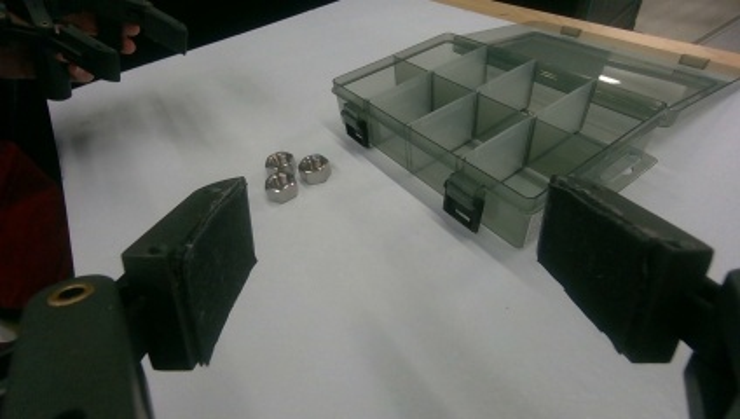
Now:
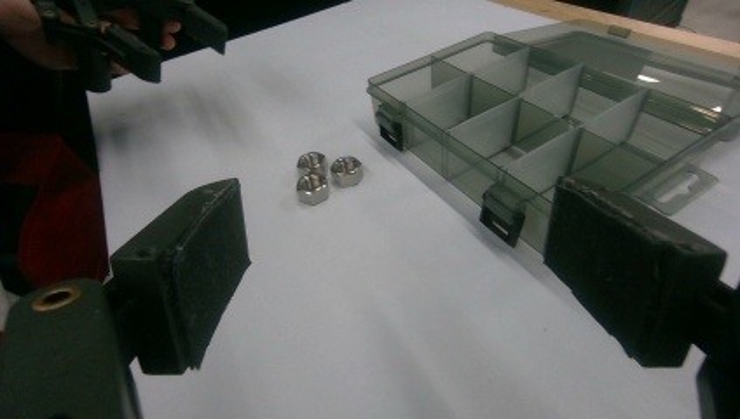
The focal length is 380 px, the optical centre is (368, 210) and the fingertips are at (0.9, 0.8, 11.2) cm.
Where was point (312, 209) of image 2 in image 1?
[281, 206]
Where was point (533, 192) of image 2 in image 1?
[493, 180]
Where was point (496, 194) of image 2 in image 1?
[456, 182]
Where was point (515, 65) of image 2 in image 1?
[474, 63]
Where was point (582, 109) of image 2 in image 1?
[537, 102]
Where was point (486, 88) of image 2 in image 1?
[445, 84]
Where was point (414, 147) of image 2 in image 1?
[380, 144]
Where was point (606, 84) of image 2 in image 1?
[559, 79]
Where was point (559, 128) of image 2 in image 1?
[516, 119]
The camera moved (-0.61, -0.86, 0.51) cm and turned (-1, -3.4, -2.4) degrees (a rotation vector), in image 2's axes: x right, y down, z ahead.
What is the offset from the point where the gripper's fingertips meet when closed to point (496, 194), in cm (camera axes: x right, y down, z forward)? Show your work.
In image 1: (456, 182)
Lens distortion: small
Corrected for the turn = (456, 182) rotated by (1, 3.4, 2.4) degrees = (482, 179)
Disparity in y = 179 − 194 = -15 px
Pixels from centre = 179 − 210 = -31 px
Depth = (focal length × move down − pixels from centre × move ahead) ÷ disparity = (380 × (-0.86) − (-31) × 0.51) ÷ (-15) = (-326.8 − (-15.81)) ÷ (-15) = -310.99 ÷ (-15) = 20.7 cm
Right of the camera = (x − centre x) × depth ÷ focal length = (496 − 368) × 20.7 ÷ 380 = 7.0 cm
Down from the camera = (y − centre y) × depth ÷ focal length = (194 − 210) × 20.7 ÷ 380 = -0.9 cm
From the fingertips = (right, down, depth) − fingertips = (7.0, -0.9, 20.7) − (0.9, 0.8, 11.2) = (6.1, -1.7, 9.5) cm
If I closed now, would that point be between the fingertips? no
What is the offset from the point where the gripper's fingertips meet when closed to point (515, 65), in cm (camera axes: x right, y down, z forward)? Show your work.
In image 1: (474, 63)
Lens distortion: small
Corrected for the turn = (474, 63) rotated by (1, 3.4, 2.4) degrees = (506, 58)
Disparity in x = 506 − 515 = -9 px, too small to triangulate
Depth by eye ≈ 30.8 cm
Right of the camera = (x − centre x) × depth ÷ focal length = (515 − 368) × 30.8 ÷ 380 = 11.9 cm
Down from the camera = (y − centre y) × depth ÷ focal length = (65 − 210) × 30.8 ÷ 380 = -11.8 cm
From the fingertips = (right, down, depth) − fingertips = (11.9, -11.8, 30.8) − (0.9, 0.8, 11.2) = (11.0, -12.6, 19.6) cm
If I closed now, would that point be between the fingertips? no
